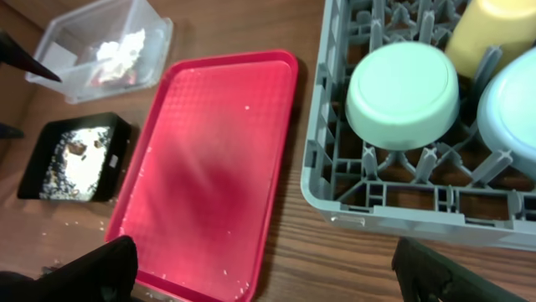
(1) Compute the distance along the gripper's forward axis from the finger tips to the rack located at (318, 143).
Solution: About 19.8 cm.
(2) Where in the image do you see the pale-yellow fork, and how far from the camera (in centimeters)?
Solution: I can't spot any pale-yellow fork.
